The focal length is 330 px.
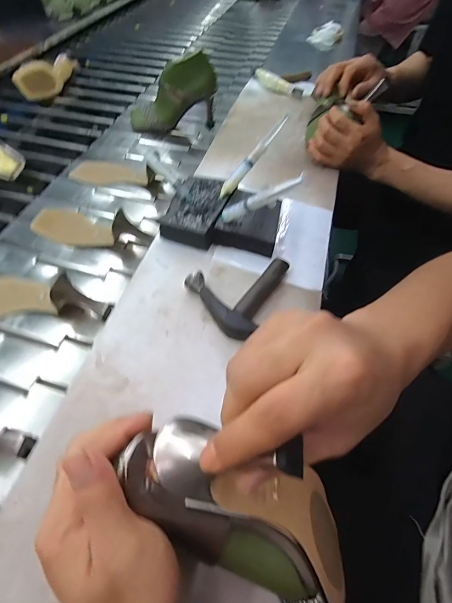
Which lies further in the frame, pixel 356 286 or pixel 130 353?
pixel 356 286

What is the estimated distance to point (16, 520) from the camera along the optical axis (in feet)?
0.943

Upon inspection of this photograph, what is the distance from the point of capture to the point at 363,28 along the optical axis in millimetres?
1903

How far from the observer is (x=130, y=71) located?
3.326 ft

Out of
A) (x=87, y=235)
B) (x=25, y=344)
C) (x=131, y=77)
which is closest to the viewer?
(x=25, y=344)

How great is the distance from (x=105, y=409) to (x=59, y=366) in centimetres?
13.4

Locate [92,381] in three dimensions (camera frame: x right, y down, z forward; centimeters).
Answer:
(-14.5, 8.6, 36.0)

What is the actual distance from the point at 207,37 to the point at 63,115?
708 millimetres

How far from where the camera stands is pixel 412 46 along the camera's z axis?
73.35 inches

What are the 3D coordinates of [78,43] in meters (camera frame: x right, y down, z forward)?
(-0.548, -0.959, 1.184)

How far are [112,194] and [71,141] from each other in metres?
0.257

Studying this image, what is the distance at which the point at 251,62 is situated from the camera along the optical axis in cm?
103.4

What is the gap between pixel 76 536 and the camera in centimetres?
18.5

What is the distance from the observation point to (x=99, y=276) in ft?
1.695

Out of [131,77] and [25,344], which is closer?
[25,344]

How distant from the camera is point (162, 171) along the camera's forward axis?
49.2cm

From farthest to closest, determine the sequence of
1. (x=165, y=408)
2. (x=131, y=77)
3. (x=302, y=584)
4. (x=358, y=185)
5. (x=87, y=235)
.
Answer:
1. (x=131, y=77)
2. (x=358, y=185)
3. (x=87, y=235)
4. (x=165, y=408)
5. (x=302, y=584)

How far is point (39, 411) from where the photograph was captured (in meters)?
0.397

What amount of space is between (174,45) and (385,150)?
1.025 m

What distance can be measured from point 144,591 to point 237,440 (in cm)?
10.1

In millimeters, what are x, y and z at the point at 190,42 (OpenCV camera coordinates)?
(-129, -941, 1162)

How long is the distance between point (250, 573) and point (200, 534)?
0.047 metres

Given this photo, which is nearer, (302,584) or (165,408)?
(302,584)
